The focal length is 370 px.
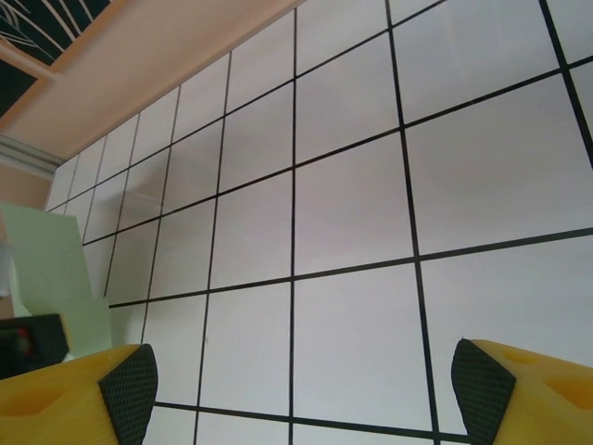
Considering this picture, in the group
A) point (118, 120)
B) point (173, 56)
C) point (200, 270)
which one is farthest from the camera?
point (118, 120)

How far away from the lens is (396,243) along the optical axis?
9.70 inches

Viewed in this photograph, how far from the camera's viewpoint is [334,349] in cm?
25.1

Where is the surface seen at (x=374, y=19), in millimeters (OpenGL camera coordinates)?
(69, 182, -319)

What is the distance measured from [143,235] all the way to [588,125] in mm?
434

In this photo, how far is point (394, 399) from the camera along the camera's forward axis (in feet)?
0.713

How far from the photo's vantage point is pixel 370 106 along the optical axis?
0.964ft

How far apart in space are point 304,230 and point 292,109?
12.6 cm

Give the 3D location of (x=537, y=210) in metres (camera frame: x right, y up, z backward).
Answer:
(0.134, 0.009, -0.201)

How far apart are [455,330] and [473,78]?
16.8 centimetres

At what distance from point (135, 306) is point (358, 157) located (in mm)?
299

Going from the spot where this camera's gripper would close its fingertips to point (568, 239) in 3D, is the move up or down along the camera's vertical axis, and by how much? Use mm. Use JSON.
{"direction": "up", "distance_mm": 28}

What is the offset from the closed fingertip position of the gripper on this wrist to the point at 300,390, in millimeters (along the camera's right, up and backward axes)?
(1, -81, -163)

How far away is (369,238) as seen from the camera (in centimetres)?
25.9

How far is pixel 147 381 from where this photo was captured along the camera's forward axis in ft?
0.295

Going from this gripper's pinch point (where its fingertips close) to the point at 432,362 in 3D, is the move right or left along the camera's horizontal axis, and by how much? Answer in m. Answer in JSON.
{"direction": "right", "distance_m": 0.077}

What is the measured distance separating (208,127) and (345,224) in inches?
9.40

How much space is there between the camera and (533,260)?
0.643 feet

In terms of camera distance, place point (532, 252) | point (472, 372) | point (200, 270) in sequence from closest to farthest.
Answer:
1. point (472, 372)
2. point (532, 252)
3. point (200, 270)

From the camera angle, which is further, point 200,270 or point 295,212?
point 200,270

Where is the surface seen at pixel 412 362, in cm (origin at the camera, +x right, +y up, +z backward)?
(7.0, -8.1, -21.7)

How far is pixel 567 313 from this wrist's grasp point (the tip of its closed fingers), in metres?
0.159

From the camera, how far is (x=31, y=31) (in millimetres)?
473

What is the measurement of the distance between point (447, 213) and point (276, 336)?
0.505 ft

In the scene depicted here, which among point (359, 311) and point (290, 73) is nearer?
point (359, 311)

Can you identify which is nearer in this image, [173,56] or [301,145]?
[301,145]

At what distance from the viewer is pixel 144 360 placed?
88 mm
